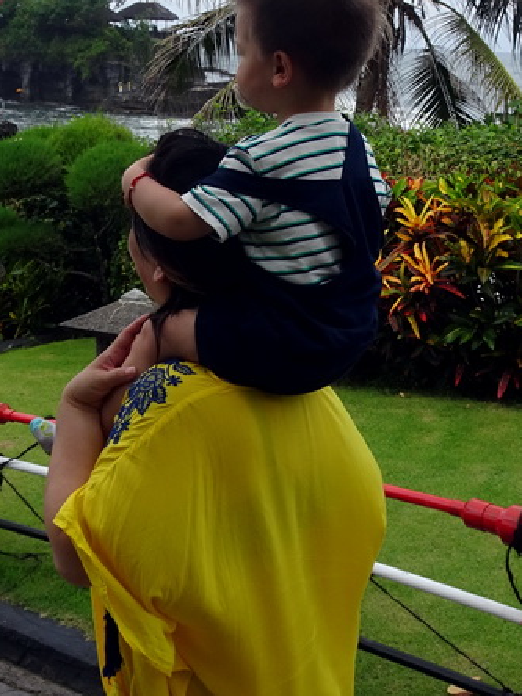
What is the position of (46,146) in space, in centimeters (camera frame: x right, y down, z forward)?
(-199, -186, 1106)

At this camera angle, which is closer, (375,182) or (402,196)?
(375,182)

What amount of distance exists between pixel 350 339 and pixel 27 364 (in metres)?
7.78

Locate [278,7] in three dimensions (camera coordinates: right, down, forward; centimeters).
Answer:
(3, -53, 186)

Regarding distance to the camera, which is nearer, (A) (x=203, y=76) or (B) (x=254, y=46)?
(B) (x=254, y=46)

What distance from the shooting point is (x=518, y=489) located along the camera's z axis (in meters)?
5.71

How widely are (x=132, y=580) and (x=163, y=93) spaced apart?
1348cm

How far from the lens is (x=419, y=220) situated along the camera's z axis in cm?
716

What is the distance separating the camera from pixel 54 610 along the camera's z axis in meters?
4.66

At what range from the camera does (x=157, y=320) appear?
6.49ft

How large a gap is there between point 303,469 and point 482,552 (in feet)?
10.6

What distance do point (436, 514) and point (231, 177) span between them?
12.6ft

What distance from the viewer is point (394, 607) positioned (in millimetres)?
4588

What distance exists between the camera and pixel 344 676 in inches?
83.9

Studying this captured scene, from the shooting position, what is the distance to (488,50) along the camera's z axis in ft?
43.9

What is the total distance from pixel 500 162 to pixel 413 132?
1306 millimetres

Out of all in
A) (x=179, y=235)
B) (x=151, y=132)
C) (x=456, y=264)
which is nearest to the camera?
(x=179, y=235)

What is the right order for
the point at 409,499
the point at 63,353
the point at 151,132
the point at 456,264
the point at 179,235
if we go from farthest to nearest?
1. the point at 151,132
2. the point at 63,353
3. the point at 456,264
4. the point at 409,499
5. the point at 179,235

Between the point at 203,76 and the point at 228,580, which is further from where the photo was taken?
the point at 203,76

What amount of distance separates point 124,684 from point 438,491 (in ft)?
12.6

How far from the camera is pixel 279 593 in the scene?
1.92m

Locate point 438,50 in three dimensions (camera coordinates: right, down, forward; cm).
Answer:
(205, -345, 1392)

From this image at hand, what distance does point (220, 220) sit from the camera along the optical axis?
1.75 m
